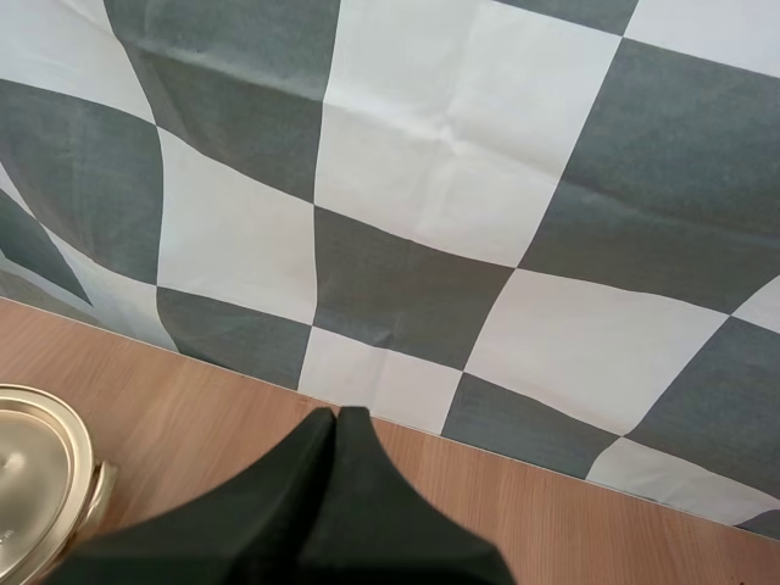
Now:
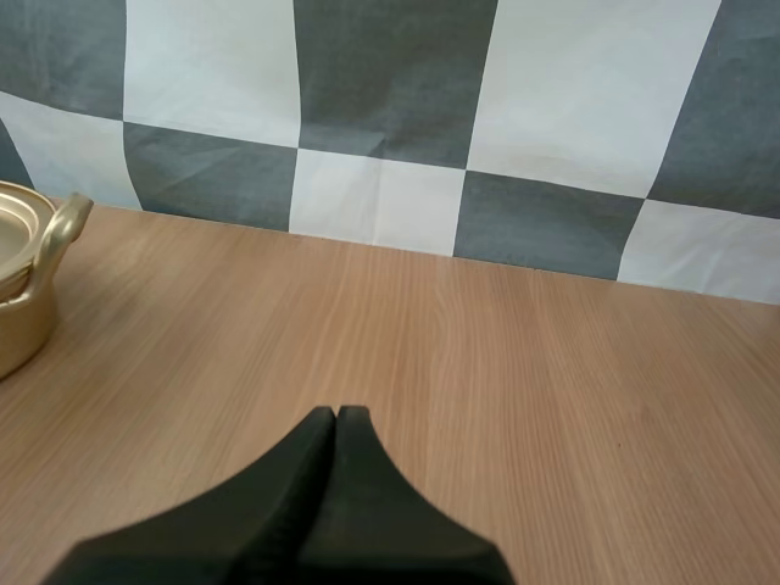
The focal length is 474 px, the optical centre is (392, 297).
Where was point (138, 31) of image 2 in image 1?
[172, 219]
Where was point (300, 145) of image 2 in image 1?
[314, 324]
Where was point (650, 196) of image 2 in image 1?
[626, 436]
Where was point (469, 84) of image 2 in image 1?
[473, 321]
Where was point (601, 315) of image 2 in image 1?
[556, 529]
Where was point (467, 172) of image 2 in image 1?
[464, 373]
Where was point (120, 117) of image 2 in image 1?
[154, 282]
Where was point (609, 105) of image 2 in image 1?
[601, 368]
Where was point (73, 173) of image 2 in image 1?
[114, 299]
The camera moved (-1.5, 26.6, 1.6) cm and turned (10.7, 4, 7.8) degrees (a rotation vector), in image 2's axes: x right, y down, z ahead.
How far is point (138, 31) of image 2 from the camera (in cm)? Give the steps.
In image 1: (172, 219)
Lens distortion: small
Corrected for the turn = (172, 219) rotated by (-10.7, -4, -7.8) degrees = (129, 340)
Disparity in y = 340 - 31 = 309 px
Pixels from centre = 340 - 297 = 43 px
Depth = (focal length * move down - pixels from centre * move ahead) / disparity = (474 * 26.6 - 43 * 1.6) / 309 = (12608.4 - 68.8) / 309 = 12539.6 / 309 = 40.6 cm
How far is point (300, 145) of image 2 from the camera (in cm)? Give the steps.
In image 1: (314, 324)
Lens distortion: small
Corrected for the turn = (314, 324) rotated by (-10.7, -4, -7.8) degrees = (287, 429)
Disparity in y = 429 - 145 = 284 px
Pixels from centre = 429 - 297 = 132 px
Depth = (focal length * move down - pixels from centre * move ahead) / disparity = (474 * 26.6 - 132 * 1.6) / 284 = (12608.4 - 211.2) / 284 = 12397.2 / 284 = 43.7 cm
